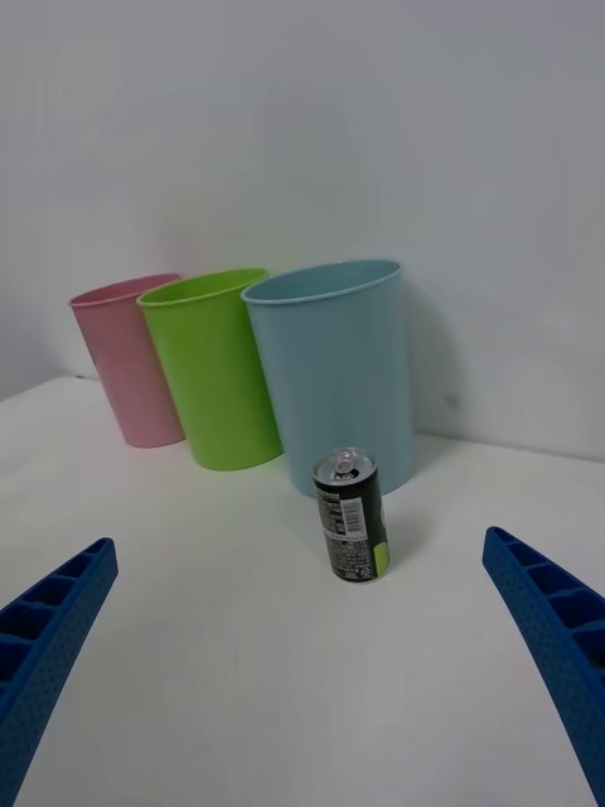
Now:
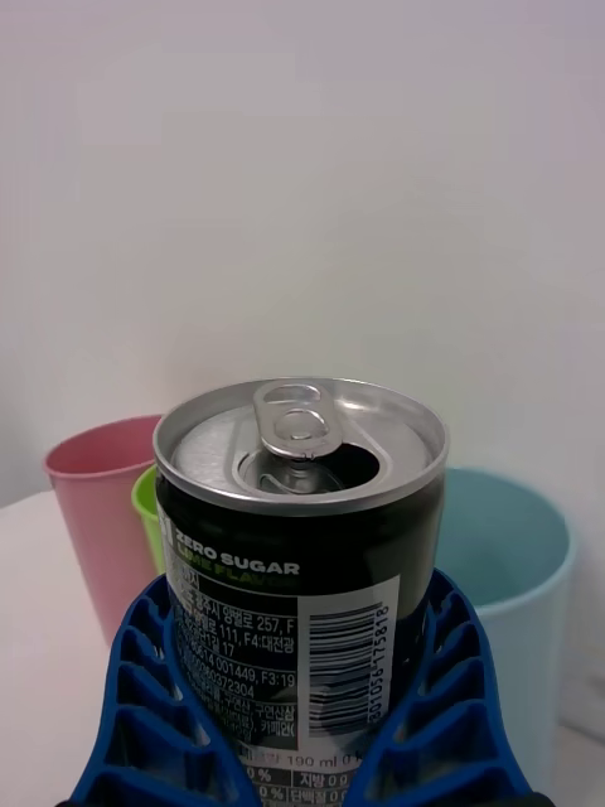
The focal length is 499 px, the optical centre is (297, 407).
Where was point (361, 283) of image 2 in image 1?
[280, 139]
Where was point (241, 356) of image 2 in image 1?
[205, 212]
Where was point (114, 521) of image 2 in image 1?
[124, 333]
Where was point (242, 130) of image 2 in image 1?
[189, 31]
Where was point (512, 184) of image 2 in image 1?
[363, 52]
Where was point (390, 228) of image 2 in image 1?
[294, 95]
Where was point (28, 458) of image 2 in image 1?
[41, 348]
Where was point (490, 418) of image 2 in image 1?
[369, 221]
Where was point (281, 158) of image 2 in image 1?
[218, 50]
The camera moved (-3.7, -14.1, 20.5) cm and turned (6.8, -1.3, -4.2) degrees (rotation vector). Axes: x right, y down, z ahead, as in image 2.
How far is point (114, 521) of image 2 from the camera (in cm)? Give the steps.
Match in image 1: (124, 333)
Lens distortion: small
Without the rotation = (124, 333) rotated by (-6.8, 1.3, 4.2) degrees = (142, 381)
Disparity in y = 381 - 521 = -140 px
Pixels from centre = 381 - 407 = -26 px
Depth = (focal length * move down - pixels from centre * move ahead) / disparity = (499 * (-14.1) - (-26) * 20.5) / (-140) = (-7035.9 - (-533)) / (-140) = -6502.9 / (-140) = 46.4 cm
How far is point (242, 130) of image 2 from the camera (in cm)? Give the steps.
Match in image 1: (189, 31)
Lens distortion: too large to triangulate
Depth by eye ~ 42.6 cm
